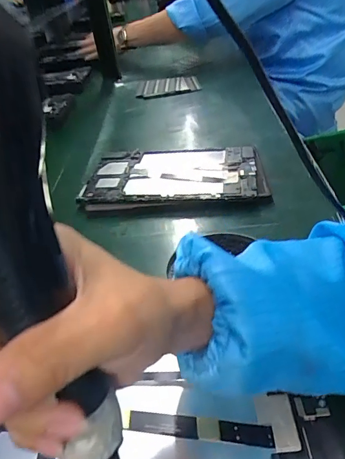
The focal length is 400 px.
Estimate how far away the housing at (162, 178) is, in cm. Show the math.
Edges: (75, 198), (268, 184)
True size ≈ 28.3 cm
Size in pixels = √((268 - 75)² + (198 - 184)²) = 194 px
Distance = focal length × true size / size in pixels = 400 × 28.3 / 194 = 58.4 cm
